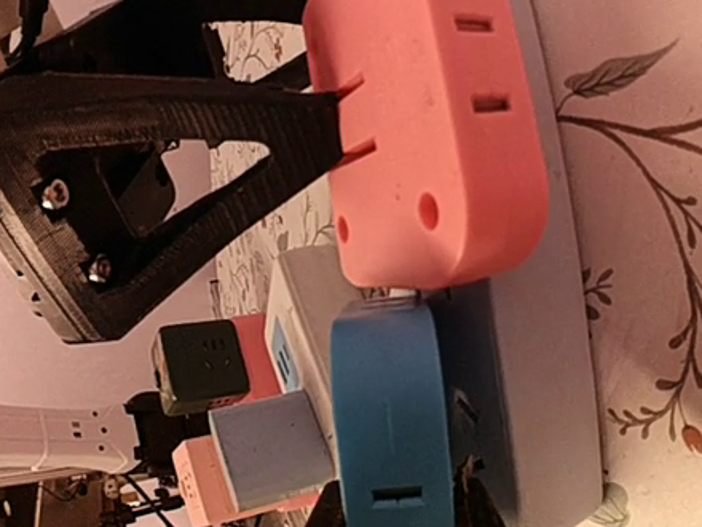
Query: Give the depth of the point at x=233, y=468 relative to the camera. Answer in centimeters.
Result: 19.8 centimeters
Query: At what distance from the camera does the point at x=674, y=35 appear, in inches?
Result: 3.0 inches
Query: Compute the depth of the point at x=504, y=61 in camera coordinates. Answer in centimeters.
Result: 8.2 centimeters
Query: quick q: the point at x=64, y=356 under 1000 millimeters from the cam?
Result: Yes
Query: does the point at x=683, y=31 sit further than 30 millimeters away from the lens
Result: Yes
